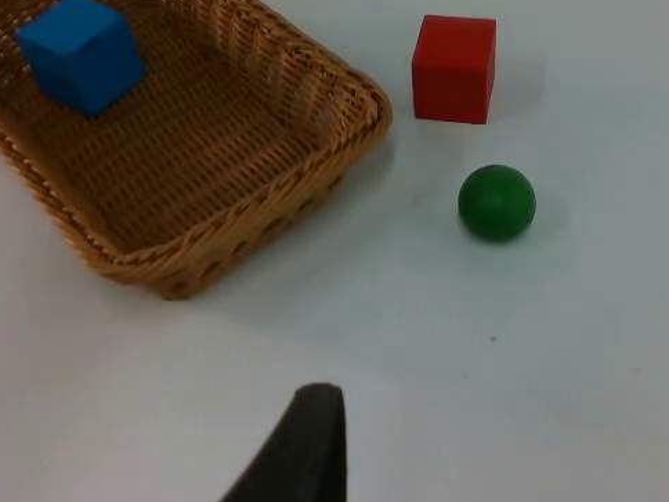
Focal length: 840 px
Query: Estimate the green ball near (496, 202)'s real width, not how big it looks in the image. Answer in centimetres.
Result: About 4.2 cm, judging by the image.
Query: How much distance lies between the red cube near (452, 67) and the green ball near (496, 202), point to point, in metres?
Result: Estimated: 0.100 m.
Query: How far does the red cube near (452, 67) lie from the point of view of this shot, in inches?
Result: 20.1 in or so.
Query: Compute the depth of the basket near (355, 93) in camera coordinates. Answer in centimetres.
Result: It's about 48.2 cm away.
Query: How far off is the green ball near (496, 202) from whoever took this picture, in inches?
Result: About 18.0 in from the camera.
